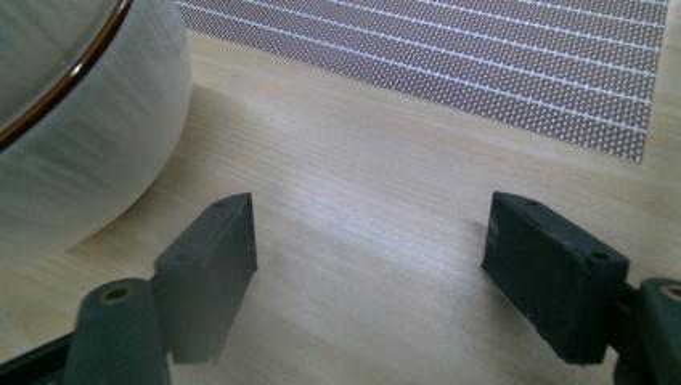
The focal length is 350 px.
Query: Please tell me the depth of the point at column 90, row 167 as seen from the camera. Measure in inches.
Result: 3.0 in.
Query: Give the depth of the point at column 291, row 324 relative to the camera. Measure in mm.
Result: 103 mm.
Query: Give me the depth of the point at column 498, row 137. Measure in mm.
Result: 121 mm.
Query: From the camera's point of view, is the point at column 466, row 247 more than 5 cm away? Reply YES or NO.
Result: YES.
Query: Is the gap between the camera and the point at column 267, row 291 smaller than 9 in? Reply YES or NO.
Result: YES.
